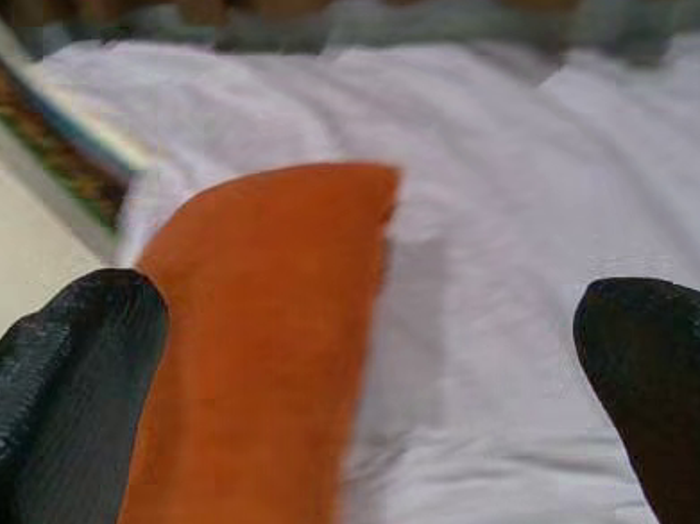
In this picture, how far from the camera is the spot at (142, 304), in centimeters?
The depth is 9.6 centimeters.

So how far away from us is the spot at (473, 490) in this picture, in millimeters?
363 millimeters or so.

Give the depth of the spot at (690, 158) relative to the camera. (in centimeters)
About 70.8 centimeters.

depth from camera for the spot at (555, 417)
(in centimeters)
That's 45.3 centimeters.

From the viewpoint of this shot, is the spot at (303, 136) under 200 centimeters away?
yes

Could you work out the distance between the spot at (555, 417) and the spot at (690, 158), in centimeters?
Close to 38.3 centimeters.

